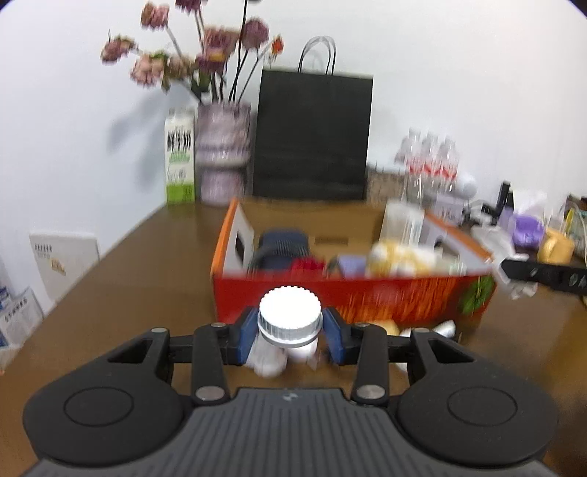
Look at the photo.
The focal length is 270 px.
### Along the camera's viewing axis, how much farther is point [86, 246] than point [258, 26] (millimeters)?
Roughly 382 mm.

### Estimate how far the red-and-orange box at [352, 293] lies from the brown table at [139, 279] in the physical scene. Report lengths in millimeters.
Roughly 277 mm.

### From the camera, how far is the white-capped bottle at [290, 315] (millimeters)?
Roughly 151 mm.

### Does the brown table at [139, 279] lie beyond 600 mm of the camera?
No.

